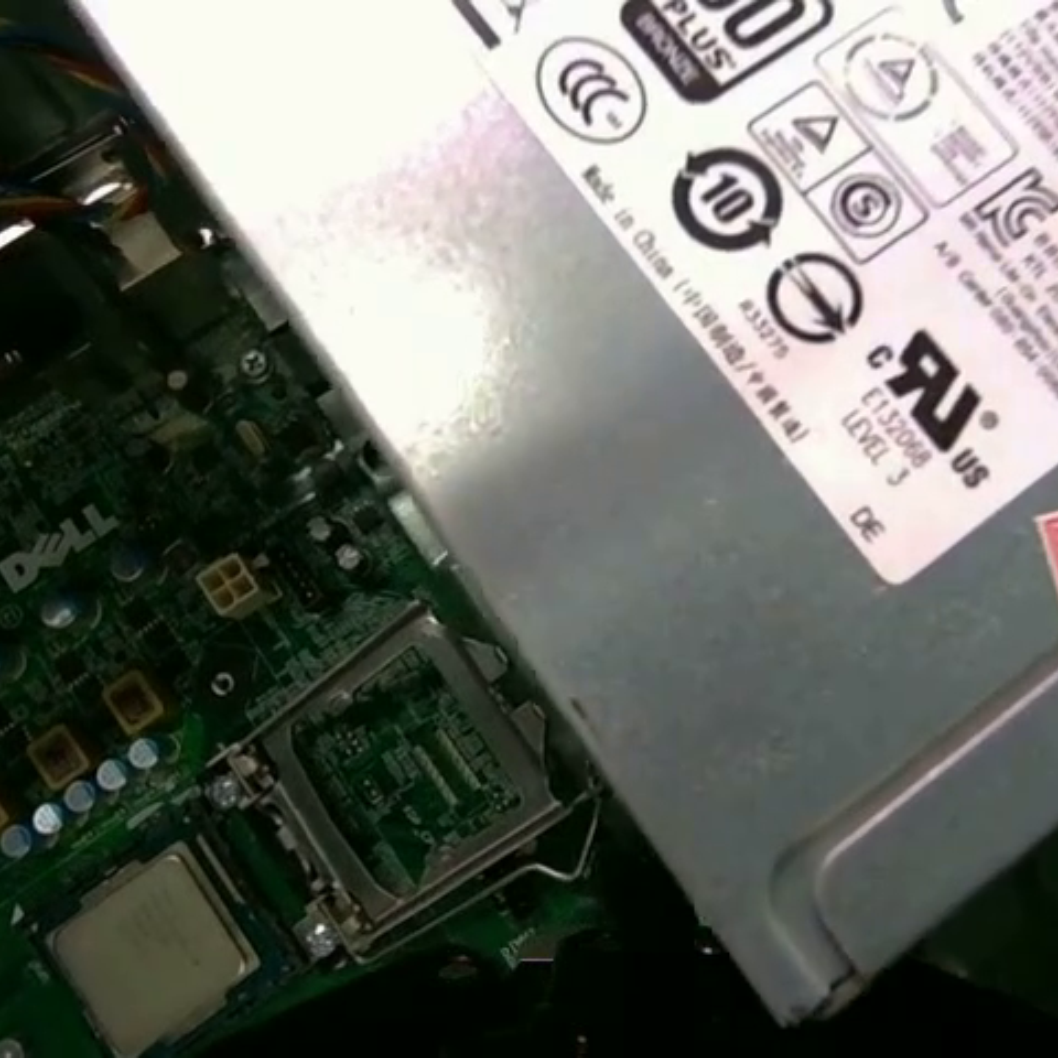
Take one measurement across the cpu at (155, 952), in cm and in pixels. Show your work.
Real span ≈ 3.2 cm
Edges: (82, 999), (225, 908)
Apparent span = √((225 − 82)² + (999 − 908)²) = 169 px
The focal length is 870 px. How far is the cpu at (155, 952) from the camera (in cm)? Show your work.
Distance from the camera = focal length × real span / apparent span = 870 × 3.2 / 169 = 16.5 cm
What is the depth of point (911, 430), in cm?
5.2
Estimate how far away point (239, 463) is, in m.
0.193
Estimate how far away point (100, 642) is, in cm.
18.6
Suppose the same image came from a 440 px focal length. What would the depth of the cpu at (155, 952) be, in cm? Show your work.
Distance from the camera = focal length × real span / apparent span = 440 × 3.2 / 169 = 8.3 cm
